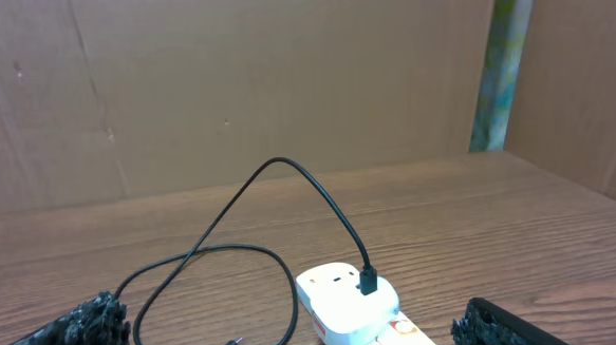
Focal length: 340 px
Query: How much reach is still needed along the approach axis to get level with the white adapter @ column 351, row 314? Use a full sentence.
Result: The axial distance from the jaws to the white adapter @ column 351, row 314 is 4.9 in.
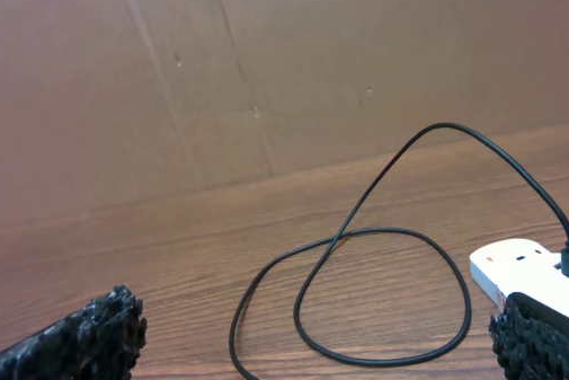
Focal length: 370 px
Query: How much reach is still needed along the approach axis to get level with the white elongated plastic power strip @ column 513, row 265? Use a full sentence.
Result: The axial distance from the jaws to the white elongated plastic power strip @ column 513, row 265 is 6.9 in.
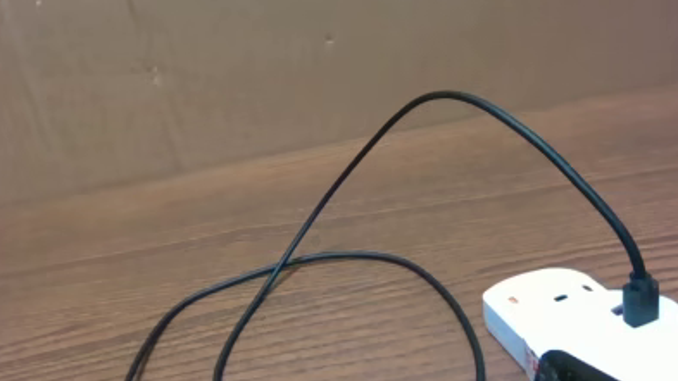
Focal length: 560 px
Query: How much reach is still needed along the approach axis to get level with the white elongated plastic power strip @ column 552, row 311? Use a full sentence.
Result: The axial distance from the jaws to the white elongated plastic power strip @ column 552, row 311 is 6.8 in.
